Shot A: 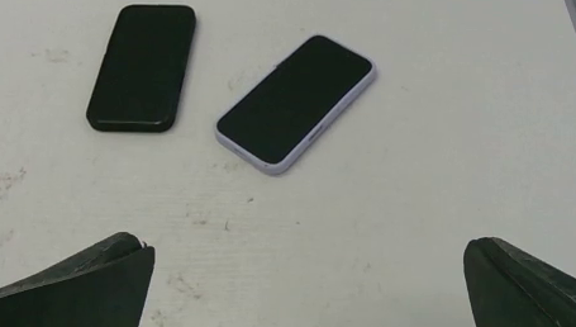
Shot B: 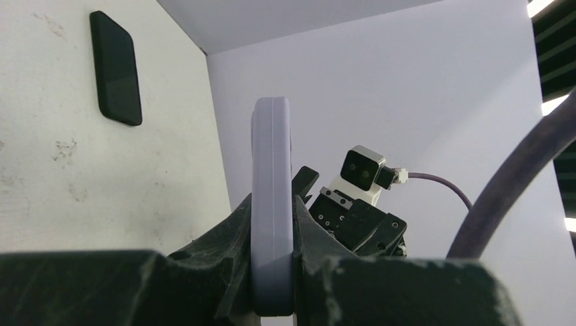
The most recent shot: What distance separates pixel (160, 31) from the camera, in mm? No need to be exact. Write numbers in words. Five hundred eighty-eight millimetres
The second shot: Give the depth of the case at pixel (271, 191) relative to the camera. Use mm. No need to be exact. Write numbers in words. Ninety-two millimetres
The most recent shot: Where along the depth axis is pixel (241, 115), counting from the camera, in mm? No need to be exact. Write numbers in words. Eight hundred eighty-two millimetres
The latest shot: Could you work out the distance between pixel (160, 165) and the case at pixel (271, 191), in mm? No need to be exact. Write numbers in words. Four hundred fifty millimetres
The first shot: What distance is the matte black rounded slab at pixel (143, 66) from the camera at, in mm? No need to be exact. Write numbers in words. Five hundred eleven millimetres
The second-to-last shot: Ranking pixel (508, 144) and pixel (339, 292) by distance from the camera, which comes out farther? Pixel (508, 144)
